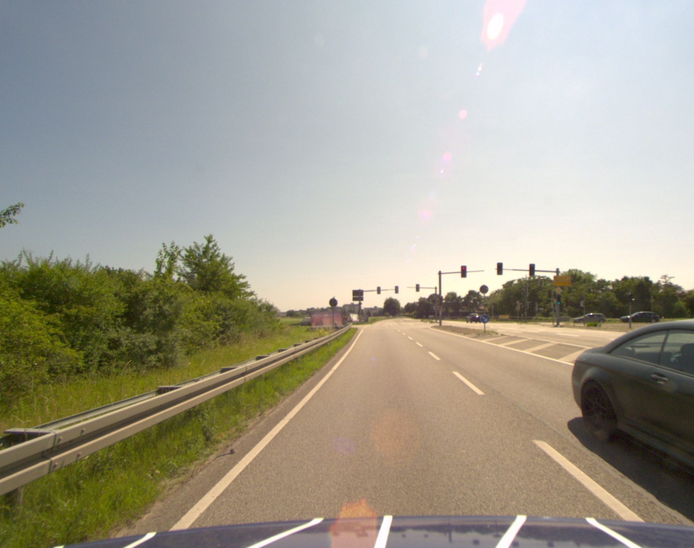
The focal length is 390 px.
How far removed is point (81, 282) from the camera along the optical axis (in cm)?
1074

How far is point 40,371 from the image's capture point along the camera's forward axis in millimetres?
8009

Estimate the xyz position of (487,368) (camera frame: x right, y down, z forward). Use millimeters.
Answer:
(4182, 2755, 10983)

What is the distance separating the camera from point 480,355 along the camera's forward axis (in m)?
14.4

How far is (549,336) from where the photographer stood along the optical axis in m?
21.4

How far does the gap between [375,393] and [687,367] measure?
18.3 ft

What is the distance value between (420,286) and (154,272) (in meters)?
56.3

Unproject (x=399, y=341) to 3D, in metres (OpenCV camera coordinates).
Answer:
(3.49, 4.30, 24.67)

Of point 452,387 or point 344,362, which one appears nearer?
point 452,387

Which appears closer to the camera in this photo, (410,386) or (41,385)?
(41,385)

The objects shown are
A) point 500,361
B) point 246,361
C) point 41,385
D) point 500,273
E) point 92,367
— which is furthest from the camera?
point 500,273

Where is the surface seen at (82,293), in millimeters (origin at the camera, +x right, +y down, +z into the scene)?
(-6447, 537, 10582)

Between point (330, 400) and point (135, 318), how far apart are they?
776cm

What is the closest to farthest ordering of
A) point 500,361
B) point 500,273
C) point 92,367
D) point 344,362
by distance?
point 92,367
point 500,361
point 344,362
point 500,273

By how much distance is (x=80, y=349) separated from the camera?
34.9 ft

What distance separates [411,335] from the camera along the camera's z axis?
29141mm

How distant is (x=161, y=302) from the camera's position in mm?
13337

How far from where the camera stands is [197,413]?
525cm

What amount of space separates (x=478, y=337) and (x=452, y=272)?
867 inches

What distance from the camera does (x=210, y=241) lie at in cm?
2617

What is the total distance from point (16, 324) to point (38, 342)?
0.49 m

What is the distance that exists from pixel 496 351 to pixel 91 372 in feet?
43.8

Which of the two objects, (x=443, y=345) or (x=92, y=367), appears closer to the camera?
(x=92, y=367)
